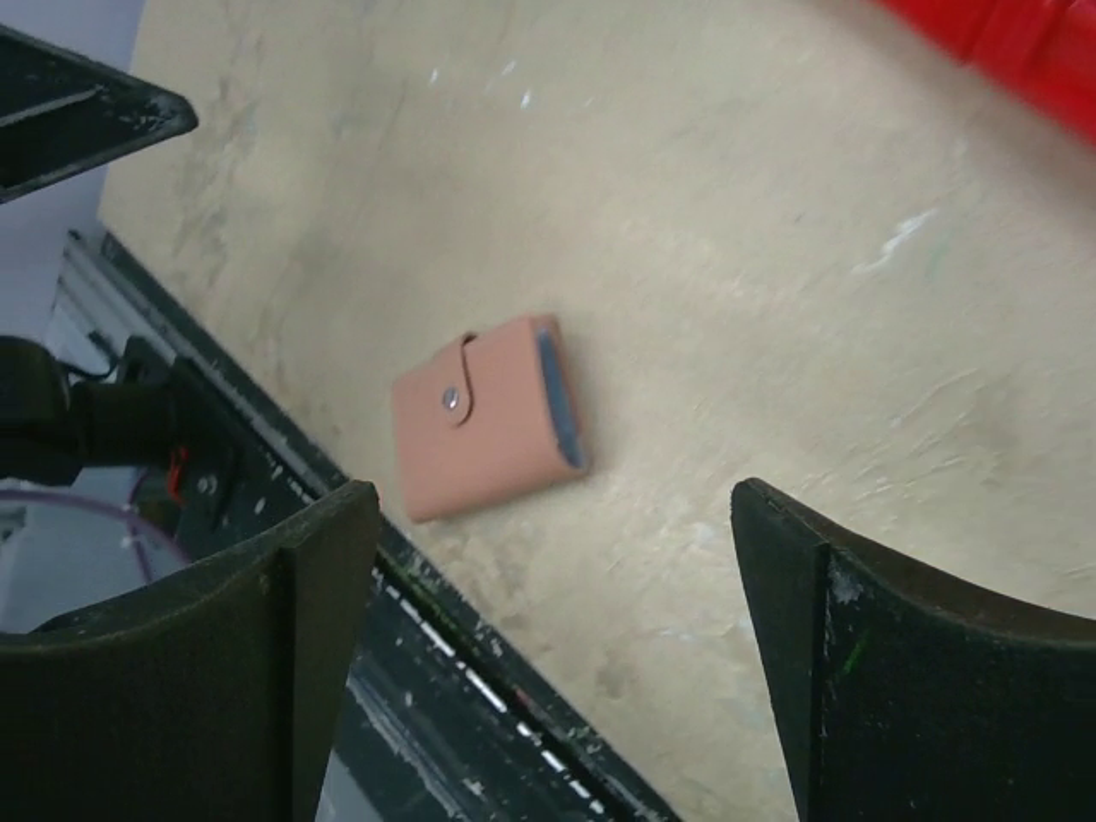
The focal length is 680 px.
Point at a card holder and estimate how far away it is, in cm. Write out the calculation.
Position in the image: (488, 420)
Opposite edges: (462, 336), (501, 501)
Size in the image = √((501 − 462)² + (501 − 336)²) = 170 px
Physical size ≈ 8.0 cm
Distance from the camera = focal length × physical size ÷ size in the image = 680 × 8.0 ÷ 170 = 32.0 cm
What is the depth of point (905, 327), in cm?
22.1
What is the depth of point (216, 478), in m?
0.469
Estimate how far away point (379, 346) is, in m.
0.383
